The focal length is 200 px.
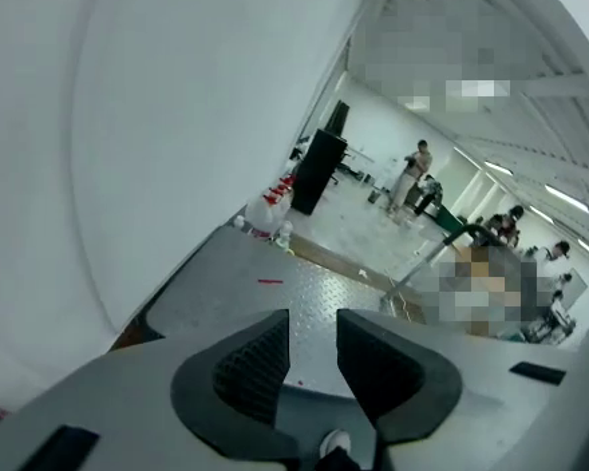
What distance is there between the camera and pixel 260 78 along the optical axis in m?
0.648

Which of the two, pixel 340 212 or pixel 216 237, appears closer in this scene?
pixel 216 237

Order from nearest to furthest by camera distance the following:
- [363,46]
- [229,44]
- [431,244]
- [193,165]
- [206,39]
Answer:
[206,39], [229,44], [193,165], [363,46], [431,244]

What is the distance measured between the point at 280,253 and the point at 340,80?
5.299 metres

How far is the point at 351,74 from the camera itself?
4.295m

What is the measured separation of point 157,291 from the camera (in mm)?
707

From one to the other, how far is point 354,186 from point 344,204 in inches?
66.28

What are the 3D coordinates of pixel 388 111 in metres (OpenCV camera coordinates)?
(2.526, -3.331, 4.484)

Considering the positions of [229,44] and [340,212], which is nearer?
[229,44]

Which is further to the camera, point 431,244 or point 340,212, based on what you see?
point 431,244

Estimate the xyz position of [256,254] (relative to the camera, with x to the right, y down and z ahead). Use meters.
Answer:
(-0.195, 0.100, 1.032)

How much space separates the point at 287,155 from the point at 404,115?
4552 mm

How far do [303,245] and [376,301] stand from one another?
0.936 m

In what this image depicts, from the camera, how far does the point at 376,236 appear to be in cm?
305.5

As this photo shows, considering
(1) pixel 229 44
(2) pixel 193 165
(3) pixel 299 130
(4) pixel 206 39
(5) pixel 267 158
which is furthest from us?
(3) pixel 299 130

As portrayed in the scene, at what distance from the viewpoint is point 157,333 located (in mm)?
581

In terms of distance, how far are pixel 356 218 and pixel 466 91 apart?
8.499 ft

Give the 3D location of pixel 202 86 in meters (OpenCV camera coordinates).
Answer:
(-0.246, -0.378, 0.420)

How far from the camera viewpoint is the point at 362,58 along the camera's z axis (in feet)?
10.821

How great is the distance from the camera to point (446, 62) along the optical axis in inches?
71.36

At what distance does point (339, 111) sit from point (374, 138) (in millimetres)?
1260

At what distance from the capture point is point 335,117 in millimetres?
4667

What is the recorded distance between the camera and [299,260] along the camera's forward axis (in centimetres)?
113.1
